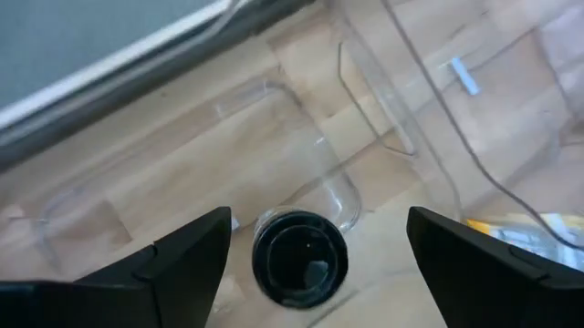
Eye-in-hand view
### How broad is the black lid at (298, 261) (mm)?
About 43 millimetres, judging by the image.

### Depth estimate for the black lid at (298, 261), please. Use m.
Looks like 0.132 metres.

